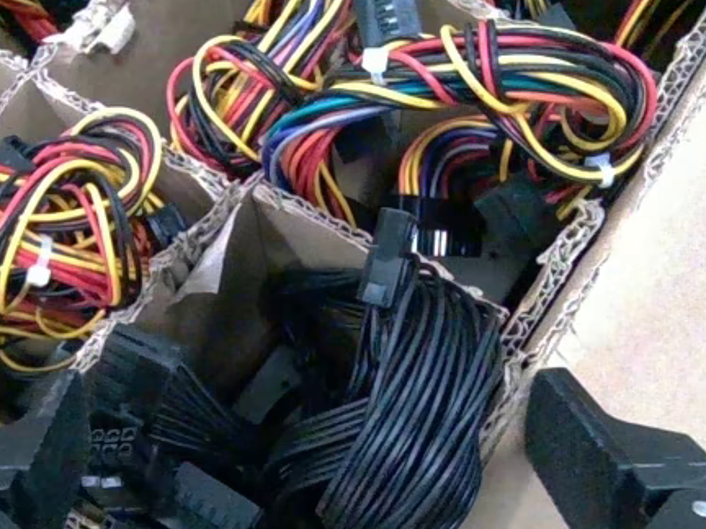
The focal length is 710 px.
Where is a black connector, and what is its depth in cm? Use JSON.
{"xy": [384, 2], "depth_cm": 19.2}
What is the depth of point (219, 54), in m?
0.19
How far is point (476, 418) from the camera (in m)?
0.16
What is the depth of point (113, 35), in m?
0.23
